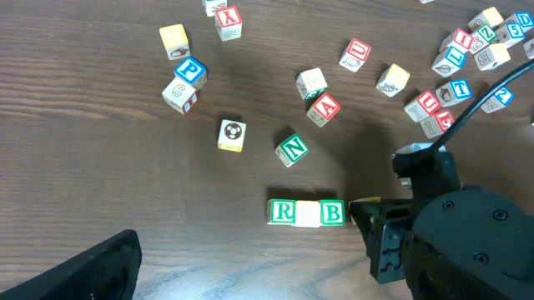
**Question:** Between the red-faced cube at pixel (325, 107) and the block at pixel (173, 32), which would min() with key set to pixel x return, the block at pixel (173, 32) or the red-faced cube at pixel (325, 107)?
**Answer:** the block

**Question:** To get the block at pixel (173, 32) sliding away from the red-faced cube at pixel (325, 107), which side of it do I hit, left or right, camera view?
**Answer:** right

